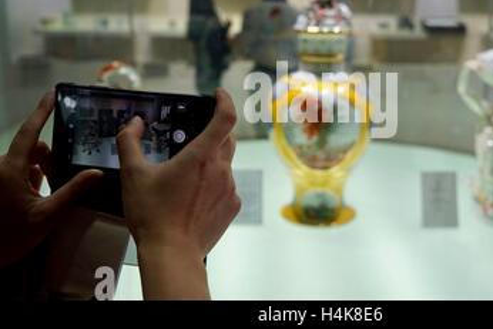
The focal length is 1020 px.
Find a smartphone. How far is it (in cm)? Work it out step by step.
Location: (103, 127)
Opposite edges: (53, 154), (214, 103)
Size in the image = sqrt((214 - 53)^2 + (154 - 103)^2) = 169 px
Physical size ≈ 15.0 cm
Distance from the camera = focal length * physical size / size in the image = 1020 * 15.0 / 169 = 90.5 cm
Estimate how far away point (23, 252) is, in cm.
91.1
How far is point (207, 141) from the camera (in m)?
0.850
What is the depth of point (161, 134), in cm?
88.6
